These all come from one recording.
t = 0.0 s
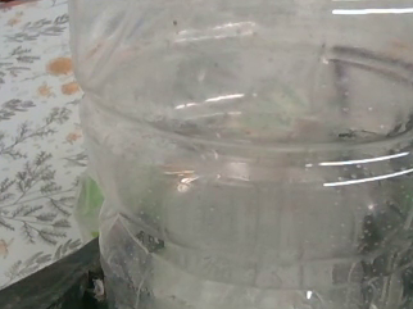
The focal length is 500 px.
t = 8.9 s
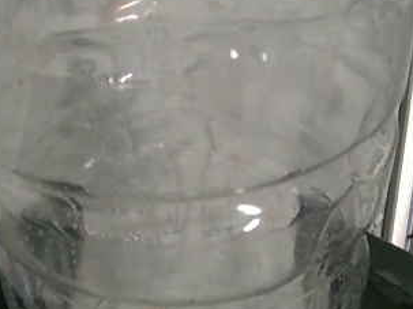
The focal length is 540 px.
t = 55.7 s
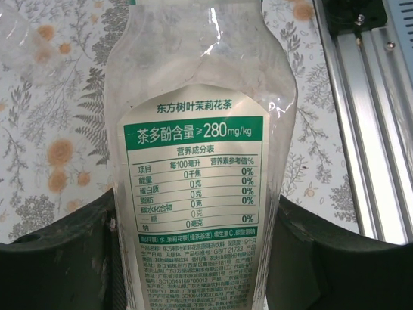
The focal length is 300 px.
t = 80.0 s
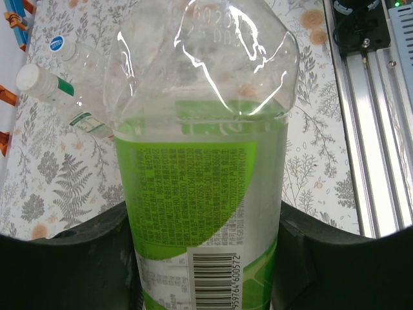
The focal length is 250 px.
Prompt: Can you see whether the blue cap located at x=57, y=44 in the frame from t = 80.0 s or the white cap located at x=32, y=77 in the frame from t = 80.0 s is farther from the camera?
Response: The blue cap is the more distant one.

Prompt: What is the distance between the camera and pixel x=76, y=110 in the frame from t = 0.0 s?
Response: 21.6 inches or so.

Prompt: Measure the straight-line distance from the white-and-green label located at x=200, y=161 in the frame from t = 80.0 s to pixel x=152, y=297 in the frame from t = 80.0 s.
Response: They're about 2.1 inches apart.

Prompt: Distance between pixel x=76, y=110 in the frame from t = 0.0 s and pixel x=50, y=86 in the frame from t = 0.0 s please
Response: Close to 1.9 inches.

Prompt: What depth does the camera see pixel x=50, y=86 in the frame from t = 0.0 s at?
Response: About 22.4 inches from the camera.

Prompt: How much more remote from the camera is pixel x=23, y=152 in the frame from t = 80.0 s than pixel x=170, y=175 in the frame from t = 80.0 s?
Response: Pixel x=23, y=152 in the frame from t = 80.0 s is farther by 20.0 inches.

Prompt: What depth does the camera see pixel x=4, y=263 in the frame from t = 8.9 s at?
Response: Looks like 3.7 inches.

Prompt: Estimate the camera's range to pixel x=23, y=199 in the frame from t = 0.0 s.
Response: Approximately 18.8 inches.

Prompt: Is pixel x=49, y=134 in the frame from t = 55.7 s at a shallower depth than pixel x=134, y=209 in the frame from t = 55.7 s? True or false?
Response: False.

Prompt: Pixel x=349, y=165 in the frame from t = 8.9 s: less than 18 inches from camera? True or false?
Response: True.

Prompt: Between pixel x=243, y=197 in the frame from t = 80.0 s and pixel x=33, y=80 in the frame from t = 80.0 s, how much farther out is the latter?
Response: About 9.7 inches.

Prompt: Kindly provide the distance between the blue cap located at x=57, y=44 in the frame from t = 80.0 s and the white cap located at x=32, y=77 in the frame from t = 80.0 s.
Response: ~3.8 inches

